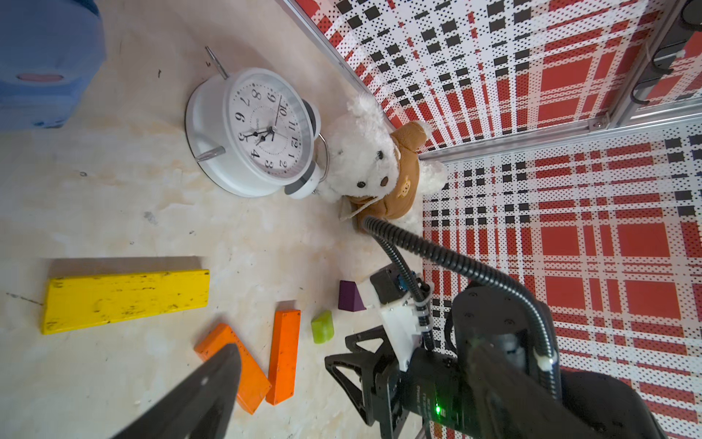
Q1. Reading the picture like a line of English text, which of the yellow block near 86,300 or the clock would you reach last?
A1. the clock

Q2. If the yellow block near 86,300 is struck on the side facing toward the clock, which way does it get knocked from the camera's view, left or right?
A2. left

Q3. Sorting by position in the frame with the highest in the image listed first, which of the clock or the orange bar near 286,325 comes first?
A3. the clock

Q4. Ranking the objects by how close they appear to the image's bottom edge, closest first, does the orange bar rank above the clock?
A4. yes

